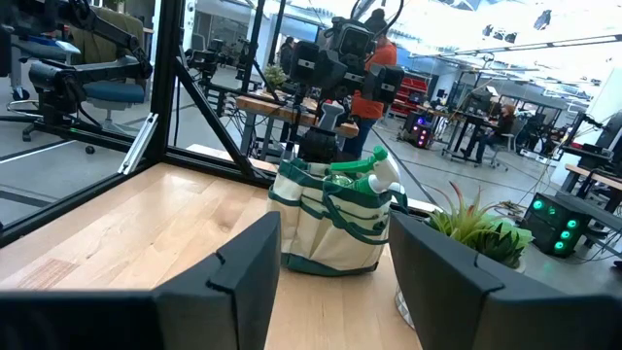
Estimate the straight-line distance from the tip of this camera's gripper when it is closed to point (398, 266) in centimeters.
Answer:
2.3

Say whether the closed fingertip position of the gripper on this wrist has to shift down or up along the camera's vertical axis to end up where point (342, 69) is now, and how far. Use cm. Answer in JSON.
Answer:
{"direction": "up", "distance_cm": 18.4}

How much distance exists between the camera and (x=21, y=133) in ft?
8.726

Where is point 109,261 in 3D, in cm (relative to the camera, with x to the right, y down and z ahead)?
(-25.1, 11.0, 39.2)

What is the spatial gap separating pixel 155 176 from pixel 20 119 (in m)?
3.061

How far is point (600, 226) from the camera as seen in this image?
319.1cm

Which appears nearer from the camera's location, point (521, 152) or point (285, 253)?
point (285, 253)

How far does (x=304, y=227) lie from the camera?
1.478 ft

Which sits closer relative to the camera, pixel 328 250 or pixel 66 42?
pixel 328 250

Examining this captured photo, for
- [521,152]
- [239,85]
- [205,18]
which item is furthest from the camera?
[521,152]

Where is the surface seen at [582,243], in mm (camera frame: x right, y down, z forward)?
(2885, 745, 3304)

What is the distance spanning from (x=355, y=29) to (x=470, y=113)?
17.765 ft

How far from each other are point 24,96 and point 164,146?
3534mm

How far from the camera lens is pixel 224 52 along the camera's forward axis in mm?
2038

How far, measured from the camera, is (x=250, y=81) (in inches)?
83.02

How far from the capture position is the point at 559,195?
3.243 metres

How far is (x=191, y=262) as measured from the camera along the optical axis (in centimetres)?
42.6

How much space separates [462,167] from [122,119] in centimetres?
478.1

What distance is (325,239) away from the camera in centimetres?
45.1

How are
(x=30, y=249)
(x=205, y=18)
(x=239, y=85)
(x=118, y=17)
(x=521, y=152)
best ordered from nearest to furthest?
(x=30, y=249), (x=239, y=85), (x=118, y=17), (x=205, y=18), (x=521, y=152)

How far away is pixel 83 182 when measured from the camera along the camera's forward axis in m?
2.156

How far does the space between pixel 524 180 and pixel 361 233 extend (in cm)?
559.4

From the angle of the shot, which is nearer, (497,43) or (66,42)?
(66,42)

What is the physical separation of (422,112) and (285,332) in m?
5.572

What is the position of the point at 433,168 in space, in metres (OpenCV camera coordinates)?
(1.833, -0.066, 4.654)

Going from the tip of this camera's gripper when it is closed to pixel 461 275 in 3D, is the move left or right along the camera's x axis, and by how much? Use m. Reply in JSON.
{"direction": "right", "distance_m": 0.021}

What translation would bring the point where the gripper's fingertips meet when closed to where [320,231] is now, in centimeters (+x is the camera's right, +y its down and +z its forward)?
(0.4, 6.5, 33.8)
